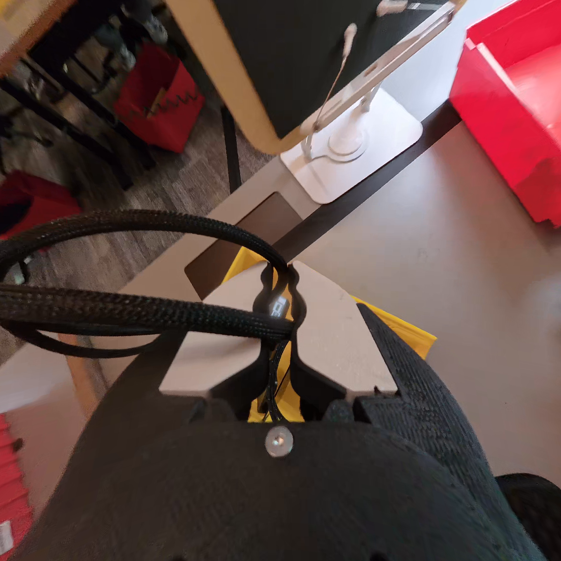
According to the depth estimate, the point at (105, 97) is 1.81 m from the camera.
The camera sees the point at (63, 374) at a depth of 0.45 m.
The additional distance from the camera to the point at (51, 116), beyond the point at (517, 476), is 0.97 m.
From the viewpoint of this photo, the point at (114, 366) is 0.50 m away.
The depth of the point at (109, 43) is 1.44 m.
